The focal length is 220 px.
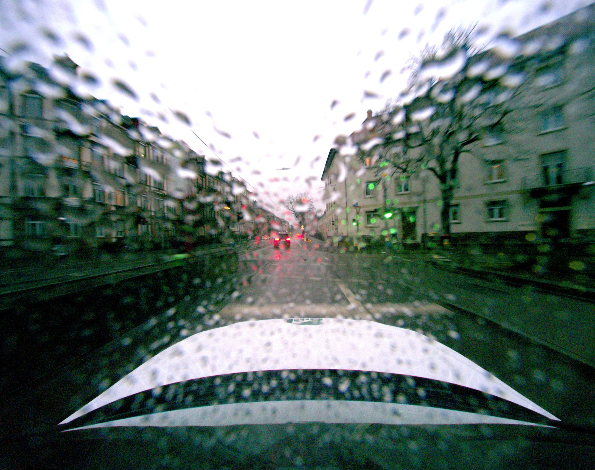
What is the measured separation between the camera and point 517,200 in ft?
55.4

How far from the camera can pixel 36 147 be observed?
2159mm

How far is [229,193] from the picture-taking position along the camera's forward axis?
67.6m

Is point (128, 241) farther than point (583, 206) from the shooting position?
Yes

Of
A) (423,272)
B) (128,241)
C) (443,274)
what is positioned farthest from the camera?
(128,241)

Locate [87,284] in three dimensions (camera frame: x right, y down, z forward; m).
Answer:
(-2.43, 0.57, 2.52)

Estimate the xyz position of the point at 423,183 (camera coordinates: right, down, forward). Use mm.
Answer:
(11242, -4558, 20497)

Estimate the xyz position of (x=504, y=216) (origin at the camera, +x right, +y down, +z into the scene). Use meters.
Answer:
(16.00, -1.33, 17.55)

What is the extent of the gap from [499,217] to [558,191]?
3536 mm

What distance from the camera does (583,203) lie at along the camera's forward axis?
1475 centimetres

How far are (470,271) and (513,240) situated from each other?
1418cm

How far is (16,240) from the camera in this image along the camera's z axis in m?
19.8

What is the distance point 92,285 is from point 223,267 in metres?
4.30

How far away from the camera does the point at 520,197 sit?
16.8m

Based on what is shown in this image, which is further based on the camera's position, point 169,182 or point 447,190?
point 447,190

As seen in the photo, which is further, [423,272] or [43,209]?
[43,209]

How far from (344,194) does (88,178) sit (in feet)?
87.3

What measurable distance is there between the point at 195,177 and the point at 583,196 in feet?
75.3

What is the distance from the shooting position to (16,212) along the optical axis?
19.9 metres

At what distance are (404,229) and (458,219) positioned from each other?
14.4 ft

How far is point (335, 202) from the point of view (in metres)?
25.4

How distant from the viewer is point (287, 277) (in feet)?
26.2

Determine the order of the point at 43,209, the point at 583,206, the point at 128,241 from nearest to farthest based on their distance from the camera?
the point at 583,206
the point at 43,209
the point at 128,241
